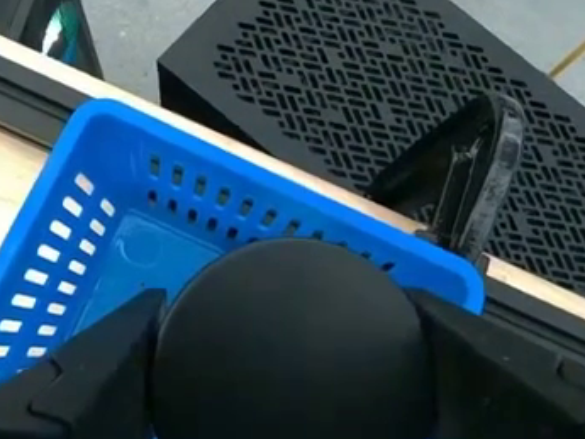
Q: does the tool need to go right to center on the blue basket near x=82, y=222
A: no
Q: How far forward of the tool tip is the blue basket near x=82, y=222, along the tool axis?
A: 0.052 m
